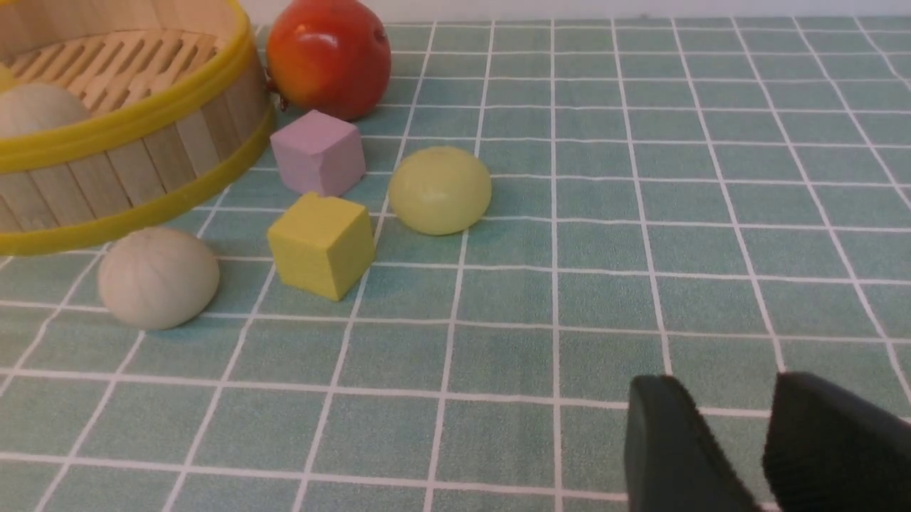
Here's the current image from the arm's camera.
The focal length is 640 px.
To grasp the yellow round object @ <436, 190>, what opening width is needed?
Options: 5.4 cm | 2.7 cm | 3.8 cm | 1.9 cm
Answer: 5.4 cm
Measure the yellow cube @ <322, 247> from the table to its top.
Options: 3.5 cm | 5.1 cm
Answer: 3.5 cm
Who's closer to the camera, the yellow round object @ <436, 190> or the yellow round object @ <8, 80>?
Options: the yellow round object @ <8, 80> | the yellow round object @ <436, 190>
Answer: the yellow round object @ <436, 190>
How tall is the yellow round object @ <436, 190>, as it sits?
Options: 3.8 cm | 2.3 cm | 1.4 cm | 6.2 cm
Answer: 3.8 cm
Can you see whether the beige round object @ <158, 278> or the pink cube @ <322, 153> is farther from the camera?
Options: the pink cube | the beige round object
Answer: the pink cube
